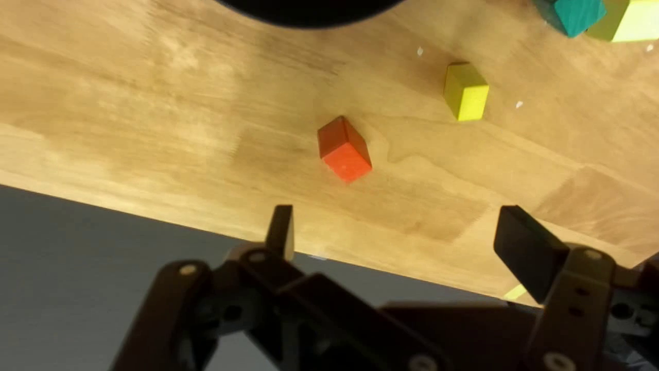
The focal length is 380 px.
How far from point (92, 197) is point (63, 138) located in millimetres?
66

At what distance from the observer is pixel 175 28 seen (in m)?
0.255

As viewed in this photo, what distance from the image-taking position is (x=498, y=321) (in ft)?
0.294

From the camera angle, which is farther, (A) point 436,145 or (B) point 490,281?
(B) point 490,281

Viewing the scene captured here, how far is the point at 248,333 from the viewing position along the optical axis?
11.5 cm

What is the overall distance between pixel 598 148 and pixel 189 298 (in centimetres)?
40.2

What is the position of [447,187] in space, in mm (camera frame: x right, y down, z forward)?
(117, 0, 381)

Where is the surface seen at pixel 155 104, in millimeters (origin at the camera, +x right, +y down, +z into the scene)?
(-136, -64, 292)

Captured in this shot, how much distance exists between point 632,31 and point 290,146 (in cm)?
25.8

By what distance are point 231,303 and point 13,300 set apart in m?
0.634

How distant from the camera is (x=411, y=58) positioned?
284 mm

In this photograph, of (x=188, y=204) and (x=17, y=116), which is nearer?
(x=17, y=116)

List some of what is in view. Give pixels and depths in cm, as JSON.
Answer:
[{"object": "yellow block", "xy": [466, 92], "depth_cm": 26.6}, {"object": "red block", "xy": [345, 152], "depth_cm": 29.1}]

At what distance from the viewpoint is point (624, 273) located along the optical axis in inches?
4.55

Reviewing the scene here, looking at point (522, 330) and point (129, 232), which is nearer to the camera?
point (522, 330)

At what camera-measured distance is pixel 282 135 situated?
321mm

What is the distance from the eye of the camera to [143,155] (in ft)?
1.059

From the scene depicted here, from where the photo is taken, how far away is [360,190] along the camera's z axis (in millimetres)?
374
